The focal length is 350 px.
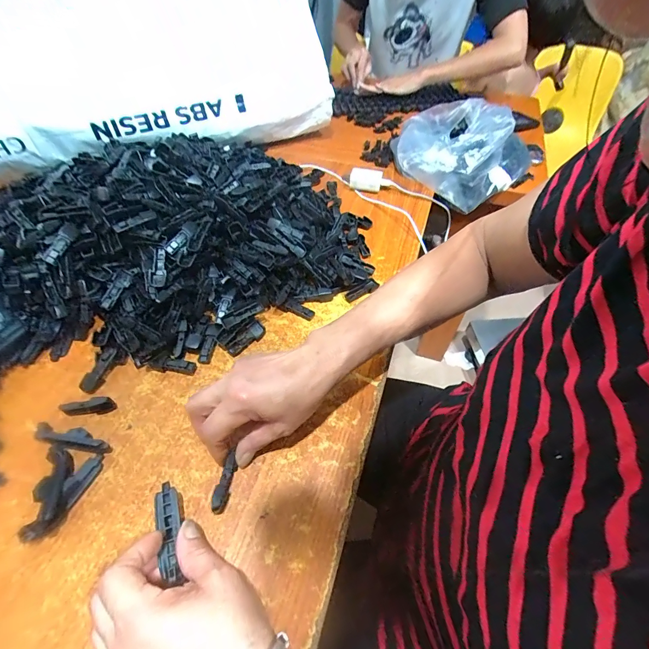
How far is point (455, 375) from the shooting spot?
1103mm

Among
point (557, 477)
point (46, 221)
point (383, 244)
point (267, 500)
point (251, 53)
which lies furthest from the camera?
point (251, 53)

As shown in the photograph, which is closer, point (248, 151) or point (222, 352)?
point (222, 352)

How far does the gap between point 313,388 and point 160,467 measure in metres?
0.168

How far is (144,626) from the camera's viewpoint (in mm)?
206

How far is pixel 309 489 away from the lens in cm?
31.8

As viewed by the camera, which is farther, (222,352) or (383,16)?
(383,16)

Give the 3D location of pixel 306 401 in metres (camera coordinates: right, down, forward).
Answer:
(-0.016, 0.066, 0.299)

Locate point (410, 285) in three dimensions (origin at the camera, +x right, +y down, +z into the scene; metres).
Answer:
(0.085, -0.038, 0.347)

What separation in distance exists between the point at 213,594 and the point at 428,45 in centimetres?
124.2

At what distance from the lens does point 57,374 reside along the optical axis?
0.394m

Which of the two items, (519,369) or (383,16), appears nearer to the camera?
(519,369)

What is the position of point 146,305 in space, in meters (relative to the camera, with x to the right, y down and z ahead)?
(-0.204, -0.022, 0.405)

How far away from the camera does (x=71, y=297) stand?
40.1 centimetres

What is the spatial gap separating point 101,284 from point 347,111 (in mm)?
708

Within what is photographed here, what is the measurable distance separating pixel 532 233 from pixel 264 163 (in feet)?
1.307

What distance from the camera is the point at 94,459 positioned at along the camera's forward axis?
32.9 cm

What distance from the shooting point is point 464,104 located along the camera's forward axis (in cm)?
70.4

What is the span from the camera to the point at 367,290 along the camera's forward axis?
46.5cm

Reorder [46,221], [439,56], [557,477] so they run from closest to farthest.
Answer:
1. [557,477]
2. [46,221]
3. [439,56]

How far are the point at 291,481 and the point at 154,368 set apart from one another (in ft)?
0.654

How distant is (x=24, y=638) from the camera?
0.256m

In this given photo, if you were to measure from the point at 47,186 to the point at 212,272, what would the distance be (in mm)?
246
